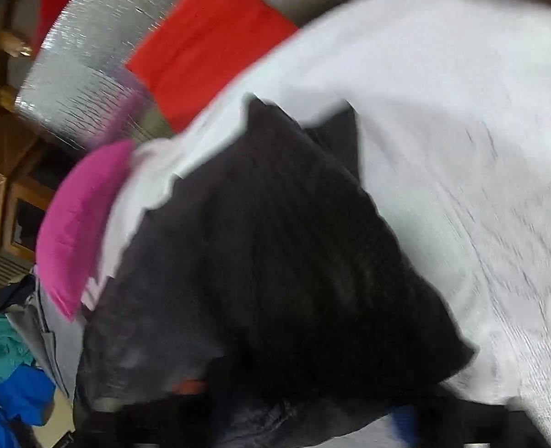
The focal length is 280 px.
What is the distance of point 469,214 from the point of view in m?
0.12

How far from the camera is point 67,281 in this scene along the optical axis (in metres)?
0.45

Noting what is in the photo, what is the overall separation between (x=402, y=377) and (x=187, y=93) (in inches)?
27.14

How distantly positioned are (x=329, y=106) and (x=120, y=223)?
0.46 meters

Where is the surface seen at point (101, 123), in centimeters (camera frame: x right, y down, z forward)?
(-60.8, -36.5, 79.7)

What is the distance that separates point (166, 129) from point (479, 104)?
3.093 feet

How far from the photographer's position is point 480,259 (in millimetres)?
109

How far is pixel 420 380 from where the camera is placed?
83 mm

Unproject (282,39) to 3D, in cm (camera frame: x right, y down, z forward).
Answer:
(0.2, -41.1, 52.6)

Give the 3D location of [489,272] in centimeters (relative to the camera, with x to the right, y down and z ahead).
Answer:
(10.0, 2.0, 10.3)

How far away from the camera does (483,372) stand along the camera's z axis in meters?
0.08

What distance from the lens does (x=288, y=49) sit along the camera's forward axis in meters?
0.43

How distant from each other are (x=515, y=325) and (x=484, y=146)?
0.349 feet

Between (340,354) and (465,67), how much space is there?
231 millimetres

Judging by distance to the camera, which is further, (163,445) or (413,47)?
(413,47)

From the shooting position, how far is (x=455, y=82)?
0.16 meters

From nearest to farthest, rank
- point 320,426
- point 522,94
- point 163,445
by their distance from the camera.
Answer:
point 163,445 < point 320,426 < point 522,94

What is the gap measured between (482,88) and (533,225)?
0.12 meters

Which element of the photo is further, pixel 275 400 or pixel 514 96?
pixel 514 96

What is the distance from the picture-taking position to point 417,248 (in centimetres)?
13.6

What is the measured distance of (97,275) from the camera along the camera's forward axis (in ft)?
1.81

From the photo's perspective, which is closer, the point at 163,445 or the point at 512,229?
the point at 163,445

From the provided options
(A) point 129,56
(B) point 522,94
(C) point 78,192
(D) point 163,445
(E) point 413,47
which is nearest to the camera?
(D) point 163,445
